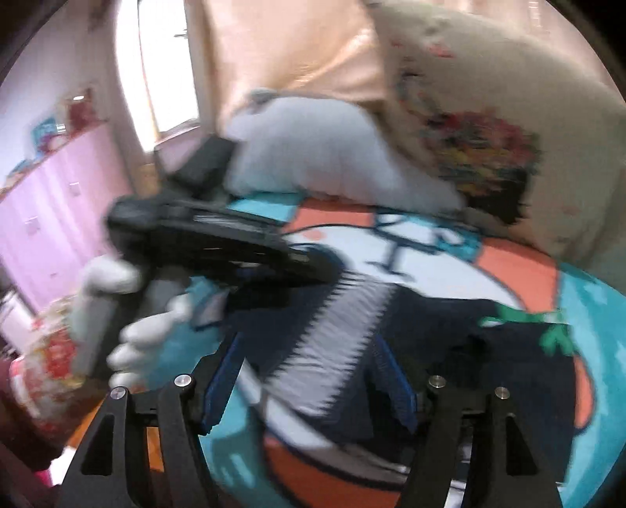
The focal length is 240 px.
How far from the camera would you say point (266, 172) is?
0.40 metres

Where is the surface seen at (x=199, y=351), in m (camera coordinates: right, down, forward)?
(-0.095, 0.074, 0.185)

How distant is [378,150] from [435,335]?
254 mm

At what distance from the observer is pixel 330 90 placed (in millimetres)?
327

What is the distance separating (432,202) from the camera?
30.4cm

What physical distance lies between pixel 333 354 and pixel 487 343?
0.388 feet

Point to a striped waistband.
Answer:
[337, 336]

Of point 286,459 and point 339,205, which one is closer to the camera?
point 286,459

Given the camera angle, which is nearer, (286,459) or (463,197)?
(286,459)

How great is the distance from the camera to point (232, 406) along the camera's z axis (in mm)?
147

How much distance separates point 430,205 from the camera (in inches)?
12.12

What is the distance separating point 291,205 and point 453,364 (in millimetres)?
329

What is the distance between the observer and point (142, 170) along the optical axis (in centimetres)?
112.2

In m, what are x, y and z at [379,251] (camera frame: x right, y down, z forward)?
(0.081, -0.018, 0.267)

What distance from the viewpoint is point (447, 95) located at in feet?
0.58

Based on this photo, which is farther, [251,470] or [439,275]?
[439,275]

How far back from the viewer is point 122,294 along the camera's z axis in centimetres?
12.5

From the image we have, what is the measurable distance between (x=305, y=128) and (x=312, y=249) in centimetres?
17.9
